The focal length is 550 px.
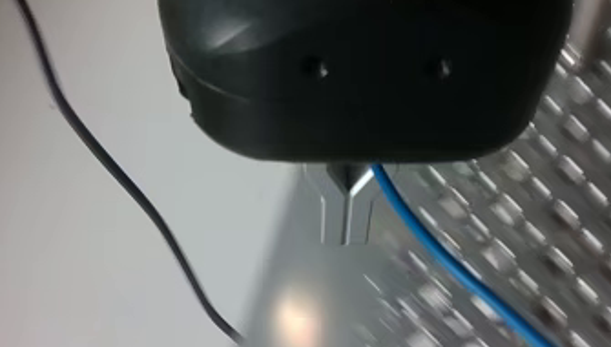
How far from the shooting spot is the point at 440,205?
0.23 metres

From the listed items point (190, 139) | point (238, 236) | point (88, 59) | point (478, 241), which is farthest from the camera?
point (88, 59)

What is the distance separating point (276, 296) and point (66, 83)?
0.19 metres

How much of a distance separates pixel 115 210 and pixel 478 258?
0.563 feet

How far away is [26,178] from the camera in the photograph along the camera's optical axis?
0.30 metres

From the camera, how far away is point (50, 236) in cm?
27.5

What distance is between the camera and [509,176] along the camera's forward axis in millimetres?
230

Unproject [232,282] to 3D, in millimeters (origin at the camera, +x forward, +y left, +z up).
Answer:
(238, 32, -47)

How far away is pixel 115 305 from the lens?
0.25 meters

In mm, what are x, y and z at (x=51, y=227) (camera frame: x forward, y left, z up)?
(278, 127, -27)

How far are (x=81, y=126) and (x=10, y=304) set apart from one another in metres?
0.10

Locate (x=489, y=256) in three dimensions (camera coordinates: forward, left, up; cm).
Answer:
(21.6, -7.2, -3.3)

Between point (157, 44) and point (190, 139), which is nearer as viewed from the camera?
point (190, 139)

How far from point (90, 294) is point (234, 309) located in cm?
7.2

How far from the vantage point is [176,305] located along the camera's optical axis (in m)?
0.24

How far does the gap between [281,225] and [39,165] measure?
0.15m

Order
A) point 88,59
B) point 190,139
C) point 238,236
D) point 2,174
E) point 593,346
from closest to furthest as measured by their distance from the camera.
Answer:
1. point 593,346
2. point 238,236
3. point 190,139
4. point 2,174
5. point 88,59

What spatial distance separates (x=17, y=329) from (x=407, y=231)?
0.18m

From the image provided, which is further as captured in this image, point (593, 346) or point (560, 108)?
point (560, 108)

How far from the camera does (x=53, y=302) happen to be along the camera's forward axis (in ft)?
0.84

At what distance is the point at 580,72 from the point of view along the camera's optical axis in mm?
244

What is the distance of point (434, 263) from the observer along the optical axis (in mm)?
220

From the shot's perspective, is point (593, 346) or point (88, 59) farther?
point (88, 59)
